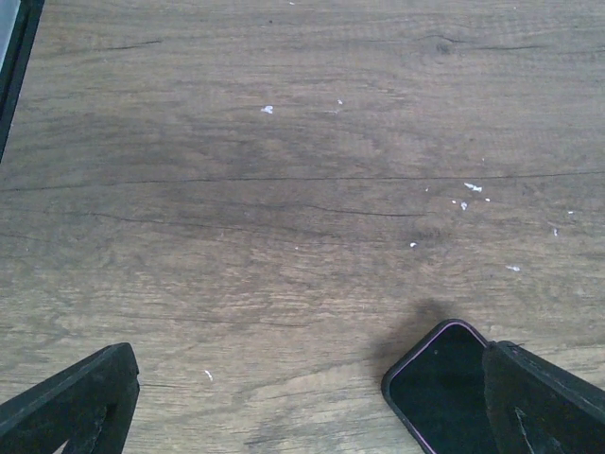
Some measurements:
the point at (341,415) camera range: 0.246 metres
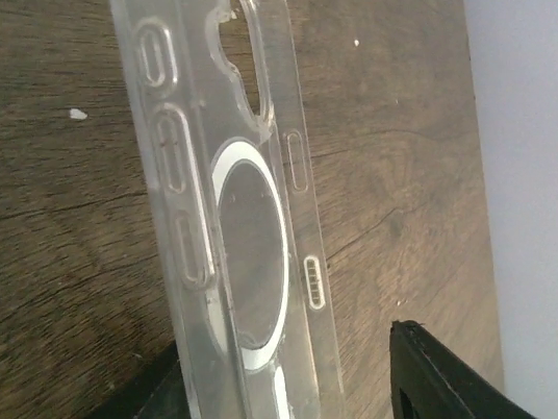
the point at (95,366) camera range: 0.085 metres
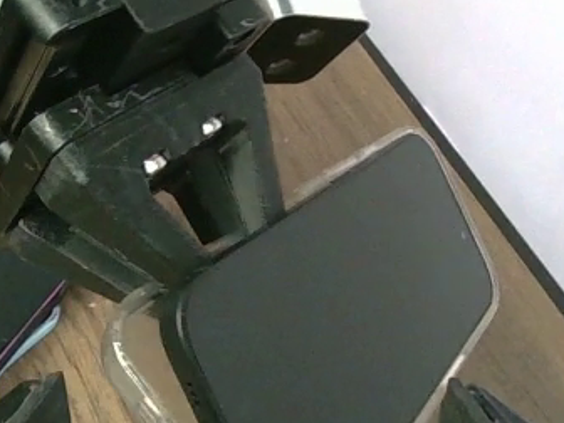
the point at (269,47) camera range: 0.210 metres
